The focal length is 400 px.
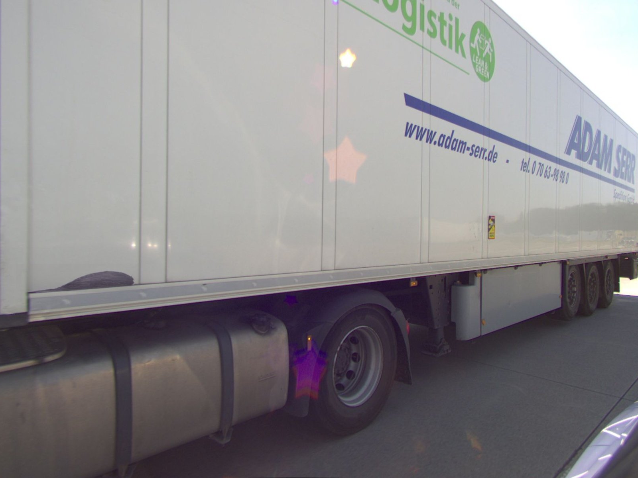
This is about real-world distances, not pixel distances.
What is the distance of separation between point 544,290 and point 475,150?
9.36ft

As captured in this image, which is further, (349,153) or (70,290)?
(349,153)

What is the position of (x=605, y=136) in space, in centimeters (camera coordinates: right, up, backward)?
(543, 189, -783)

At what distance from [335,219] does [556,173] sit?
14.7 feet

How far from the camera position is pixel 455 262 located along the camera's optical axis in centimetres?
392

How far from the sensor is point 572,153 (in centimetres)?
648

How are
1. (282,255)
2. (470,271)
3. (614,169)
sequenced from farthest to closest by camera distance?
(614,169) > (470,271) > (282,255)

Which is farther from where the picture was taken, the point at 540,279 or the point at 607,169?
the point at 607,169

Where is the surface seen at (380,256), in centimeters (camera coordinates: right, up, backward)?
(47, -13, -314)

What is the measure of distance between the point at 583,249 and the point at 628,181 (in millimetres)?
3858

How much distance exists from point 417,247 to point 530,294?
2.89m

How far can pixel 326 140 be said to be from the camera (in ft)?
8.83

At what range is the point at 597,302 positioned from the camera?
7.83m

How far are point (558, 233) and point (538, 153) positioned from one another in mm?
1331

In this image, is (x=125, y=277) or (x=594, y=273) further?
(x=594, y=273)

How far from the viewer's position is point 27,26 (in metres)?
1.55

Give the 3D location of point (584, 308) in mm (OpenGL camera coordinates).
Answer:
(5014, -1262, -7824)

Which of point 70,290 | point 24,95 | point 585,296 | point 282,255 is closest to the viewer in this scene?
point 24,95

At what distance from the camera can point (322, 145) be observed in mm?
2680

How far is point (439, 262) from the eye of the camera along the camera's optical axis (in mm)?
3587

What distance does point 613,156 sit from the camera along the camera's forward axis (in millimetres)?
8115

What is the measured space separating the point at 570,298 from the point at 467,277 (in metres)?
2.94

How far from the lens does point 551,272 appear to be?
6071 mm
